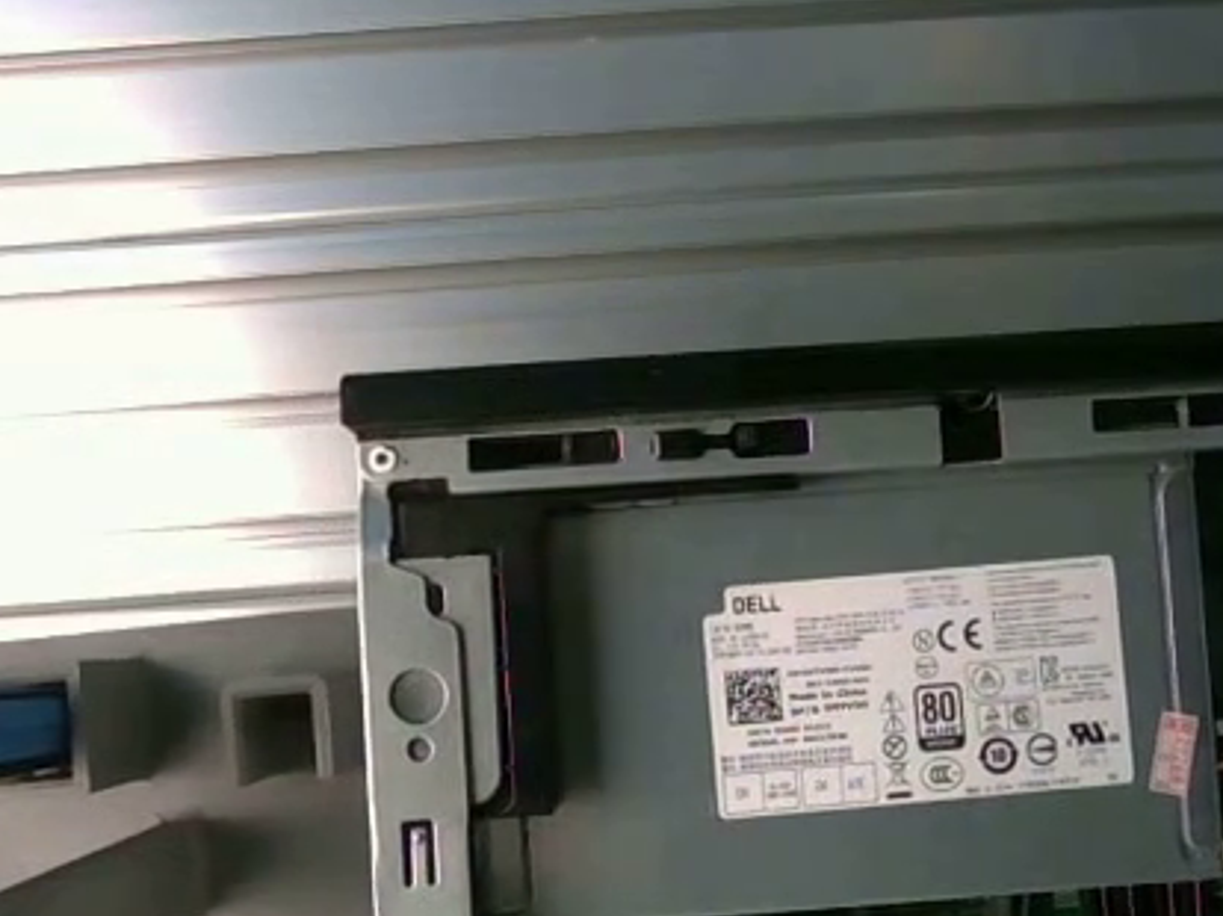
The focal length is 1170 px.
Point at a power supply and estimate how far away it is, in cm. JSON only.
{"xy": [884, 701], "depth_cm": 21.6}
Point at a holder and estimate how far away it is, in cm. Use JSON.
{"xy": [87, 908], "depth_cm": 28.3}
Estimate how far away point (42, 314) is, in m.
0.377
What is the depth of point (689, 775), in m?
0.215
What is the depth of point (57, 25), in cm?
38.1
